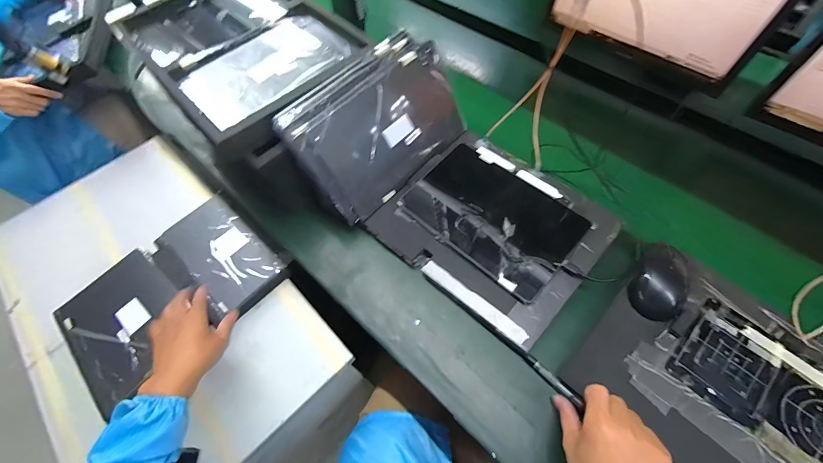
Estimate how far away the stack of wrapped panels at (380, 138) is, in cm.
56.0
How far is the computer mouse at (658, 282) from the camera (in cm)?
48.0
